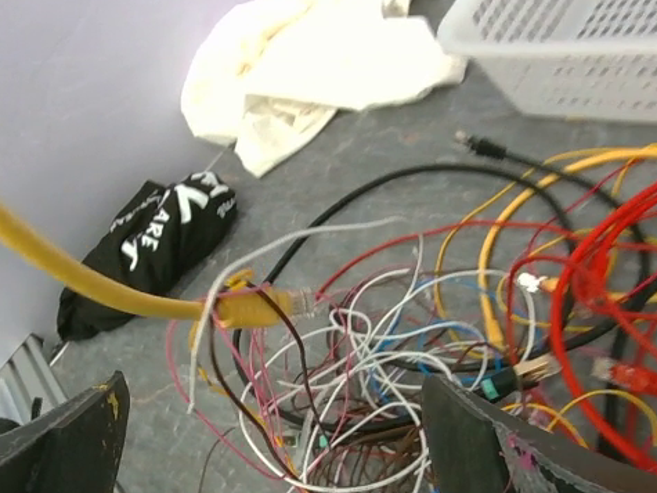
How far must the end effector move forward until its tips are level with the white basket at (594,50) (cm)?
24.9 centimeters.
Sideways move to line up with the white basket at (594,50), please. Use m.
0.192 meters to the right.
